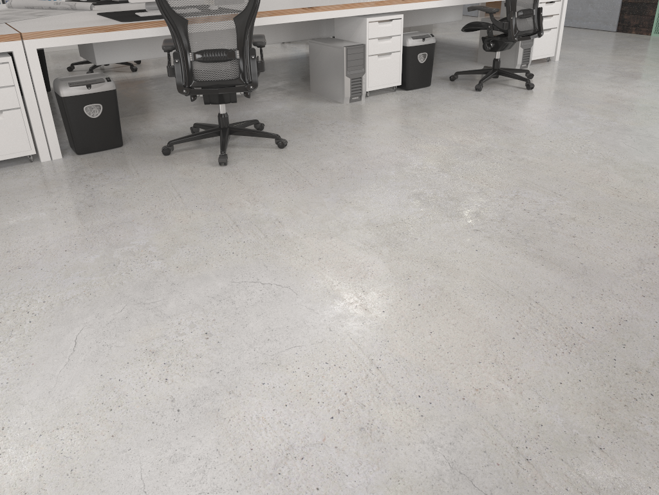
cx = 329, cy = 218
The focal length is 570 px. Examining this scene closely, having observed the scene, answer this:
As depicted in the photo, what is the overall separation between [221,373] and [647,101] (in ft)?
14.0

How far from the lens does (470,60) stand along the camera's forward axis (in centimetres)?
626

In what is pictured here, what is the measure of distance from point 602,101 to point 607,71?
124 cm

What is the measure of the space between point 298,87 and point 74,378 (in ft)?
12.9

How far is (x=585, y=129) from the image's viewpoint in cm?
394

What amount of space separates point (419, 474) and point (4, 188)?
2816 millimetres

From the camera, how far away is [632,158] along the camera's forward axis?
3.39 metres

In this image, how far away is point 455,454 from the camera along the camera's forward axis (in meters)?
1.47

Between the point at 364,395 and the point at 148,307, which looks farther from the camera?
the point at 148,307

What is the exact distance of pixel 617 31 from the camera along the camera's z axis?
25.9 ft

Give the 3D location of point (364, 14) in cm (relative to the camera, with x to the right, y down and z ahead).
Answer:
(28, -162, 453)

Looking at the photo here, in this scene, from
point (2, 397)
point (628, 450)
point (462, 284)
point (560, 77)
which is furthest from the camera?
point (560, 77)

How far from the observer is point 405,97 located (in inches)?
191

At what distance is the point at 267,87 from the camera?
5311 millimetres

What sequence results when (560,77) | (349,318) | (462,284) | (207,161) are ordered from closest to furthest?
1. (349,318)
2. (462,284)
3. (207,161)
4. (560,77)

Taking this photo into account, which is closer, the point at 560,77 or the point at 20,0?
the point at 20,0

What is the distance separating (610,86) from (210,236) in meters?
4.08

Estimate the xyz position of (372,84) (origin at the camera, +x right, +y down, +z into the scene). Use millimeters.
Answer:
(362, -1137, 4828)

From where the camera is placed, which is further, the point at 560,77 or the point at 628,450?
the point at 560,77

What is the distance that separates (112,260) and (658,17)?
7819mm

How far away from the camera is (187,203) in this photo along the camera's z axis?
2.95m

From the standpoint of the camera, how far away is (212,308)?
2.09 m

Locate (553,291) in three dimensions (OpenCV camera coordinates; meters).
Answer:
(0.84, 0.27, 2.14)
